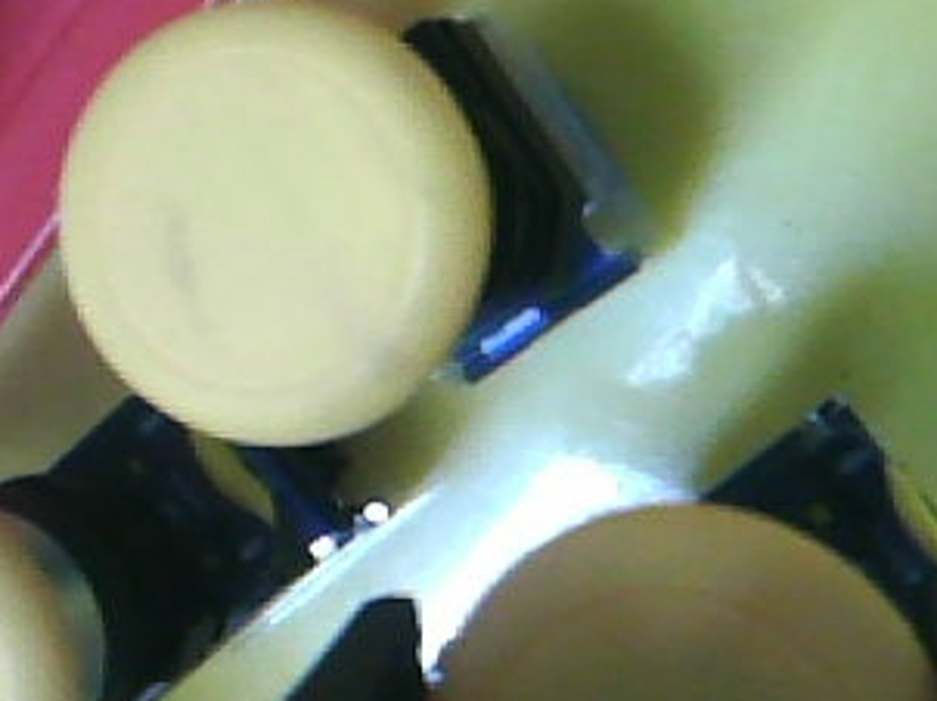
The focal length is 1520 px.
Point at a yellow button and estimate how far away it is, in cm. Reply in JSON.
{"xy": [277, 209], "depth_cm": 12.9}
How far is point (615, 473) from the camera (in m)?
0.201
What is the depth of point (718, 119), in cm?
19.6
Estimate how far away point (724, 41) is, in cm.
19.5
